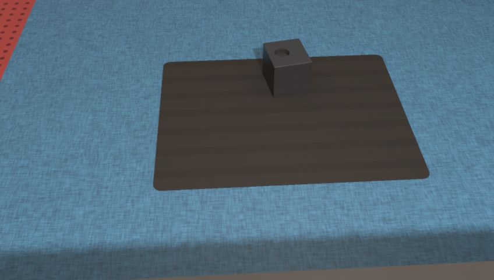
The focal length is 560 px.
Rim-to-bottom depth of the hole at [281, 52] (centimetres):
1.0
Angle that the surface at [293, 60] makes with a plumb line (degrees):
90
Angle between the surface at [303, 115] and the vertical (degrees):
90
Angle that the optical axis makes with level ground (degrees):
43
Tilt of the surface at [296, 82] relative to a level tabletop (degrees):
90
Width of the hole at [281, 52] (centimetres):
2.6
